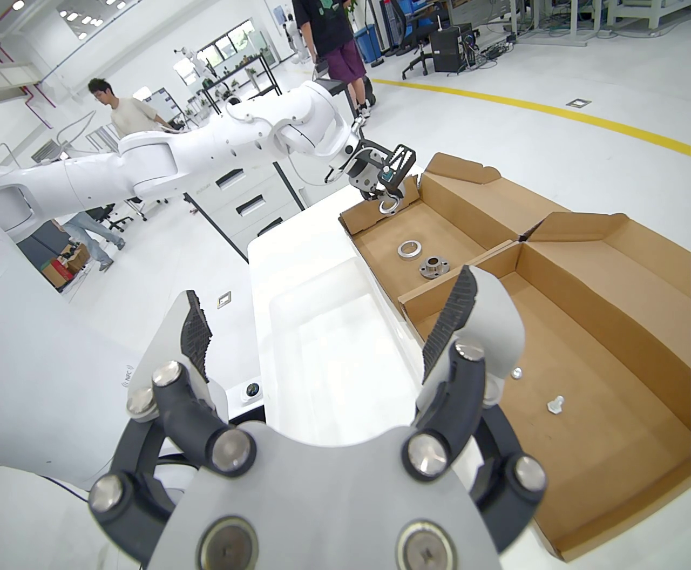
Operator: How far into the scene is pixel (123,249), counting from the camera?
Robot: Looks like 139.0 inches.
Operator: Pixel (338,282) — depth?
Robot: 21.0 inches from the camera.
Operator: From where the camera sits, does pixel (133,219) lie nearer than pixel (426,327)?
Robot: no
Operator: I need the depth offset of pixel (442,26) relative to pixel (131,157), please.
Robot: About 101.7 inches further away.
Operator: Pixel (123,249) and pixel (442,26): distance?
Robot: I'd say 198.4 inches.
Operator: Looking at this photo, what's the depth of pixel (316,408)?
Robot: Somewhere near 16.8 inches.
